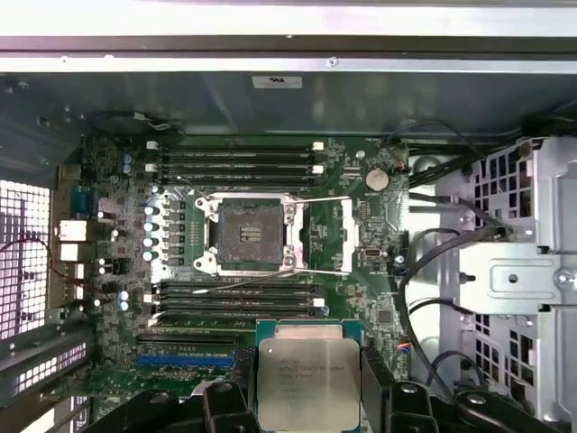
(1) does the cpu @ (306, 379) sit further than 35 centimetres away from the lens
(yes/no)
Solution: No
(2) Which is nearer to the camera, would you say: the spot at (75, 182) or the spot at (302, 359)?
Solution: The spot at (302, 359)
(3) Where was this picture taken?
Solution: It looks down into an open metal computer case with a green circuit board mounted inside.
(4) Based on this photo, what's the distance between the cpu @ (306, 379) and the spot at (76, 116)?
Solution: About 26.0 centimetres
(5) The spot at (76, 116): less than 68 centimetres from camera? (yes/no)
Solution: Yes
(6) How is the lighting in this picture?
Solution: Bright and fairly even
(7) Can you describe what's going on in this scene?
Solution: A black gripper holds a silver processor at the bottom of the view, above a green motherboard inside an open computer case. The board's processor socket is open, with rows of dark memory slots on either side of it. Black cables and a light grey plastic and metal structure are on the right, and perforated metal panels are on the left.
